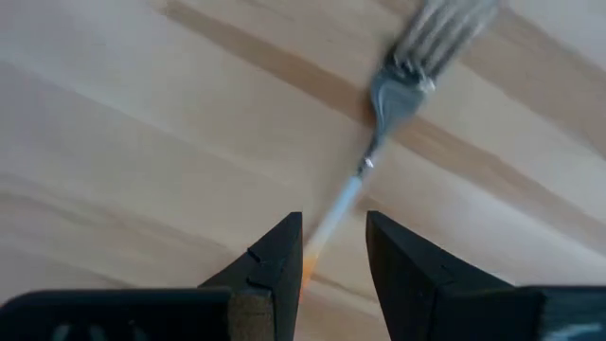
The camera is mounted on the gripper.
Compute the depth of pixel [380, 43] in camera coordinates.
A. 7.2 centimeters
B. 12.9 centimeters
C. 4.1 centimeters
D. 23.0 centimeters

B

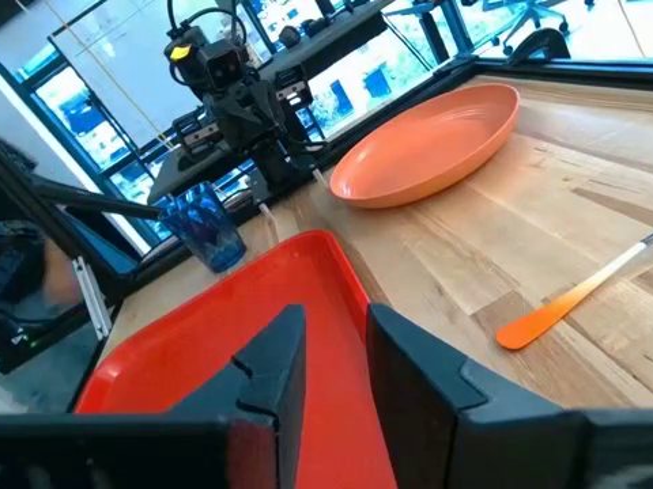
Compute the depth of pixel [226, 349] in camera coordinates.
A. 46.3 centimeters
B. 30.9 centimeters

A

